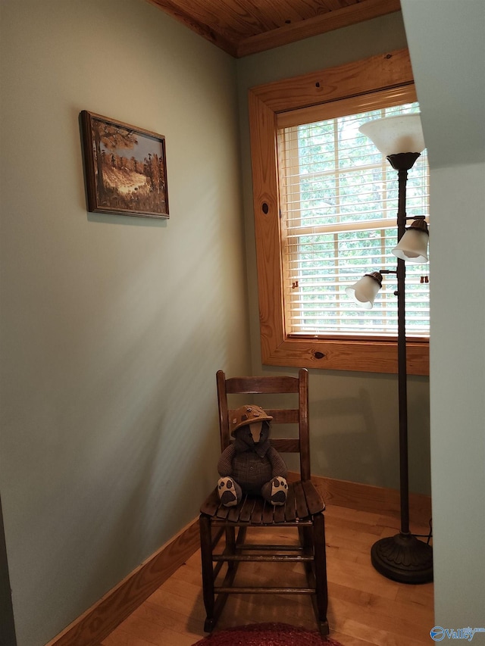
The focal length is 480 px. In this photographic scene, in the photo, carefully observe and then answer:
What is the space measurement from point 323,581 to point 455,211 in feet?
4.33

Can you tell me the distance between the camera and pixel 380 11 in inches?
84.7

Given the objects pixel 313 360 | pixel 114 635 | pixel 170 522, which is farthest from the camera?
pixel 313 360

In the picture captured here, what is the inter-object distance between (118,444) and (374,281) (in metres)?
1.20

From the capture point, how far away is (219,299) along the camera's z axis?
2.45 metres

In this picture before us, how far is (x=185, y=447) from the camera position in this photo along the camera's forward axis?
2.21 meters

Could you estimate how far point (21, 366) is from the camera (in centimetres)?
147

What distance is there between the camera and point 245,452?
1.92 meters

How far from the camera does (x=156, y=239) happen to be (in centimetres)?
201

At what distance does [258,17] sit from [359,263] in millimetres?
1256

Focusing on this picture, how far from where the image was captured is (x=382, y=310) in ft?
7.80

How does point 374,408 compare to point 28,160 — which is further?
point 374,408

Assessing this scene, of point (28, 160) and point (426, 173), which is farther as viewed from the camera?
point (426, 173)

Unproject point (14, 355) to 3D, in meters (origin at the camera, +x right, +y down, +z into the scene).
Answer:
(-0.69, 0.10, 1.45)

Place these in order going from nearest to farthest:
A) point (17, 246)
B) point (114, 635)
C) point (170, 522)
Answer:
point (17, 246)
point (114, 635)
point (170, 522)

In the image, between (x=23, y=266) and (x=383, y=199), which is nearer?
(x=23, y=266)

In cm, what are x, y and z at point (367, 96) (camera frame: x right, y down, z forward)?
(59, -107, 225)

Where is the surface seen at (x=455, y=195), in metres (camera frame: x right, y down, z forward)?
(0.53, -0.32, 1.19)

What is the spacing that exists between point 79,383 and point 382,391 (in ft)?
4.84

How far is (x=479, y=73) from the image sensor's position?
102cm

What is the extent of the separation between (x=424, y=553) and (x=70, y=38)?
94.4 inches

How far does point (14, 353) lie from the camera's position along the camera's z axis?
1445 millimetres

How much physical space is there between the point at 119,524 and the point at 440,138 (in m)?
1.69
